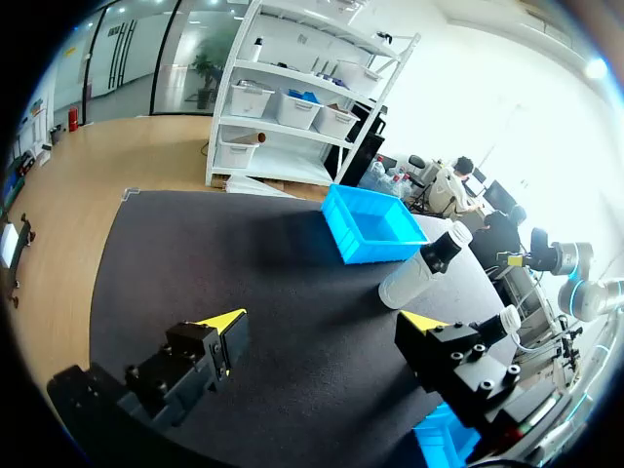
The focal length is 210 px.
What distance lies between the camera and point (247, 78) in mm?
1152

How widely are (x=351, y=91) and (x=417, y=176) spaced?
4.679ft

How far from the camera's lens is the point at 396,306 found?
35.9 centimetres

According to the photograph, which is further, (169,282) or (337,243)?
(337,243)

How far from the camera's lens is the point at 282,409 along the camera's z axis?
184 millimetres

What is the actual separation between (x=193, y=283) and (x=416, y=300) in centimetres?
43.3

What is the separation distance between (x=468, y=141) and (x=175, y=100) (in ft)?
12.909

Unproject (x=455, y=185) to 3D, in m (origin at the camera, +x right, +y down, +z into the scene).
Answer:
(1.281, -0.498, 1.607)

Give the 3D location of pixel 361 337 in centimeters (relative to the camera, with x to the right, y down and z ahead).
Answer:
(6.5, 16.2, 30.2)

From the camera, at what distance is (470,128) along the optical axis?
1.911 meters

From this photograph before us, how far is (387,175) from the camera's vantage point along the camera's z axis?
1.972 metres

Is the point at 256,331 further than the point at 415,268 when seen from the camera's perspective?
No

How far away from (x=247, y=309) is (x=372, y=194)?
1.286ft

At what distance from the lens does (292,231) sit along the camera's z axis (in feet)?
1.318

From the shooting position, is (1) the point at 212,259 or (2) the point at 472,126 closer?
(1) the point at 212,259

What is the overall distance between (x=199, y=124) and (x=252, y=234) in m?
2.532

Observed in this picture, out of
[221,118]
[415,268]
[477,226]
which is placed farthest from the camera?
[477,226]

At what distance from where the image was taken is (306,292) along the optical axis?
0.323 m

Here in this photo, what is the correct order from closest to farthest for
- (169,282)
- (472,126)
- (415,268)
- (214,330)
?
(214,330) < (169,282) < (415,268) < (472,126)

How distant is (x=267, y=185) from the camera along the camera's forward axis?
1.452 meters

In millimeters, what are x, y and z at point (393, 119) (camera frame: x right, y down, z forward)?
(756, -1241, 1798)

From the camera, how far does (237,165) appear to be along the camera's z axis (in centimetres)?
136.2

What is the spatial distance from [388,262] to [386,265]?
0.013 metres
